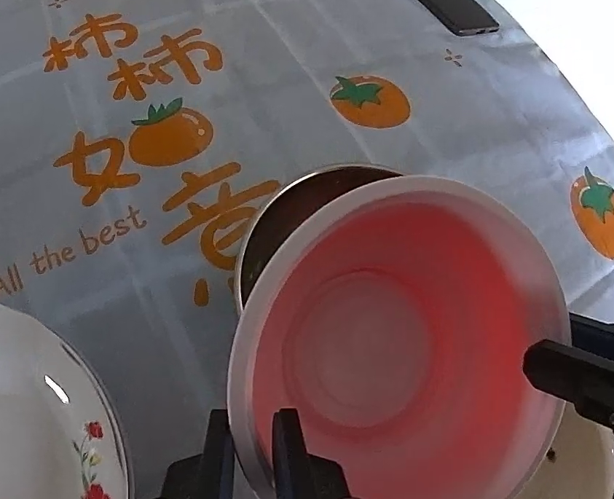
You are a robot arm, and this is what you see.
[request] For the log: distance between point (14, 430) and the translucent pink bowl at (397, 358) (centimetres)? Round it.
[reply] 19
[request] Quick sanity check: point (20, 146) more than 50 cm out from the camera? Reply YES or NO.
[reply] NO
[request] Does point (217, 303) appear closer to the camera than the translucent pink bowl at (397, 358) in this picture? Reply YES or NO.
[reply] NO
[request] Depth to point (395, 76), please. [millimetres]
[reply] 343
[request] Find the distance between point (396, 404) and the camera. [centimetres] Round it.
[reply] 17
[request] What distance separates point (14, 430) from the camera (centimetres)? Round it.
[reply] 18
